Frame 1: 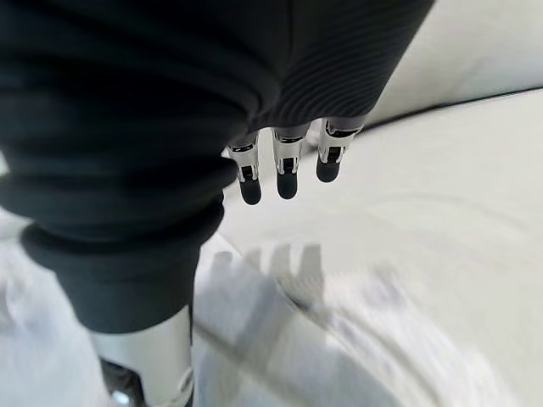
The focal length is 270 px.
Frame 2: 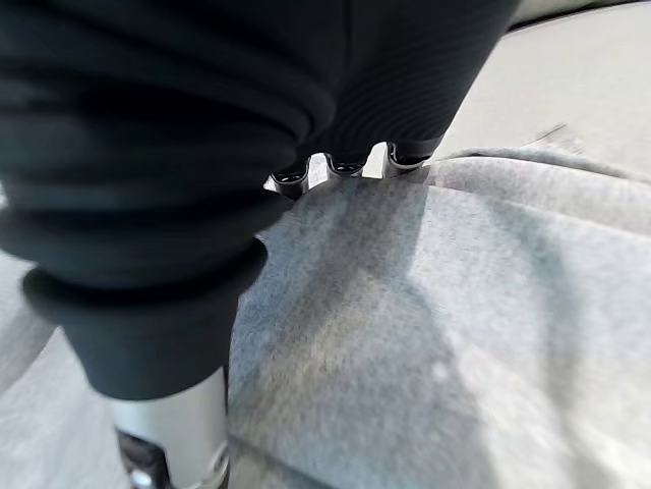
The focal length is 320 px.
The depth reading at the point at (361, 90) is 7.8 cm.
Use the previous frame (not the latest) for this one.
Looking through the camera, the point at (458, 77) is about 40.4 cm away.
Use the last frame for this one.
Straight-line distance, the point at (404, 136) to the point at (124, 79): 8.3 cm.
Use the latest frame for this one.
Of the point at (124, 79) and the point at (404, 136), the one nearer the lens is the point at (124, 79).
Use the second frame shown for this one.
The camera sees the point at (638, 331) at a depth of 10.3 cm.
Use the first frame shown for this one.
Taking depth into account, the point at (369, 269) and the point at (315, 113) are 14.9 cm apart.
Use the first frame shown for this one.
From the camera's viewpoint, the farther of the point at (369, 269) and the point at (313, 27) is the point at (369, 269).
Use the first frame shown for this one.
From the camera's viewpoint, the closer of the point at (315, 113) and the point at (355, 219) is the point at (315, 113).
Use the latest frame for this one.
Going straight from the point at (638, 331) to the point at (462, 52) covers 10.5 cm.
